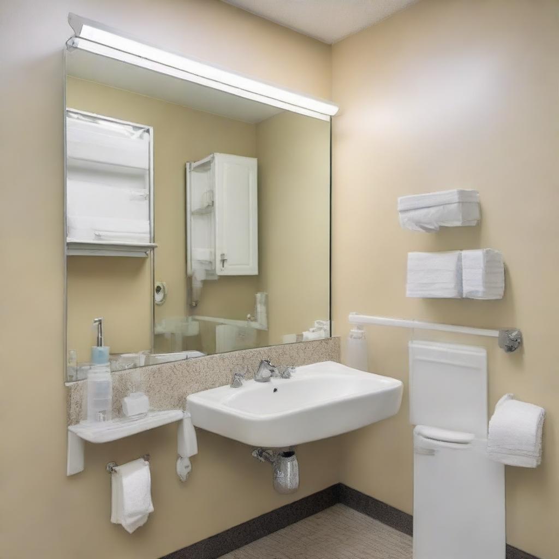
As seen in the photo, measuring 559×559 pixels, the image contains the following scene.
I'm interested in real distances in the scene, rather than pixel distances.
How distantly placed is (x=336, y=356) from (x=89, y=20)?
179 cm

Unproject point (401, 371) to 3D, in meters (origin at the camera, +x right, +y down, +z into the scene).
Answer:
(0.56, 0.42, 2.24)

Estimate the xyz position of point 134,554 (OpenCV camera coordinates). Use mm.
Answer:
(-546, 1034, 1838)

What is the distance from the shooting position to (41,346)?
5.35ft

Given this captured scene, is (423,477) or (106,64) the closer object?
(106,64)

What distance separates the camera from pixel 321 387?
214 cm

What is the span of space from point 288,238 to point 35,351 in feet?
3.90

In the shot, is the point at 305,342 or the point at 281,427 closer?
the point at 281,427

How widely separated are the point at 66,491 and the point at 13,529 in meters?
0.18

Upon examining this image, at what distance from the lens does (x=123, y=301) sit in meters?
1.78

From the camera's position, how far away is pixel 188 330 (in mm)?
1954

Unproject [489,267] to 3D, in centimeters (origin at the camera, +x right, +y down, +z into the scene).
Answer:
(77, -4, 179)

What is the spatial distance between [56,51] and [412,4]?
1486 millimetres

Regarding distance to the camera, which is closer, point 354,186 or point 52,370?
point 52,370

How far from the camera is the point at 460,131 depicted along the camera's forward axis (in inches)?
78.7

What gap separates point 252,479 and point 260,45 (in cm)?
196

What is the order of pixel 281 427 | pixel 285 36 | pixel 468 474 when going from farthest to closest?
pixel 285 36
pixel 468 474
pixel 281 427

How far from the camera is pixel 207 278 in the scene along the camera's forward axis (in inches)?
79.8

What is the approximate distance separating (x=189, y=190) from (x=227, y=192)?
0.21 m

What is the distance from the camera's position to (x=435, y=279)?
6.26ft

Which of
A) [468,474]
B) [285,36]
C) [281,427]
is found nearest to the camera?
[281,427]

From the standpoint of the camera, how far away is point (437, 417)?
2072mm

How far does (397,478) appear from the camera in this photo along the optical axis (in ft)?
7.45
